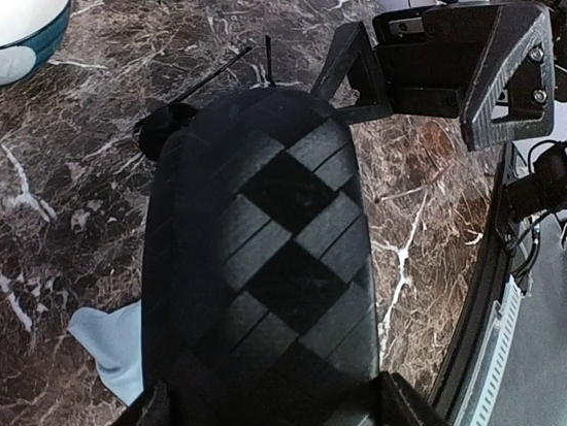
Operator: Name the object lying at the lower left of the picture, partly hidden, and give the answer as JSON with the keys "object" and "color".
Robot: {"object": "cloth", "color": "light blue"}
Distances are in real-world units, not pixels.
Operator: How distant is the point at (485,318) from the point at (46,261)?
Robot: Measured point to point, the point at (46,261) and the point at (485,318) are 46.3 cm apart.
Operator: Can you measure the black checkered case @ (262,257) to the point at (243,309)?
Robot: The black checkered case @ (262,257) and the point at (243,309) sit about 1.3 cm from each other.
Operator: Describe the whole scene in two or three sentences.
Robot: A black case with a checkered, woven-look pattern fills the middle of the view above a dark brown marbled surface with white veins. A light blue cloth, dark eyewear with thin arms and a pinkish translucent item lie around it, and part of a white and teal rounded object shows at the top left. A black mechanical gripper-like part reaches in from the top right, with cables and a grey area along the right side.
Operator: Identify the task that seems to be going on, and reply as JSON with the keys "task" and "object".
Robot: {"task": "holding or handling an object above a marbled surface", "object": "black checkered case"}
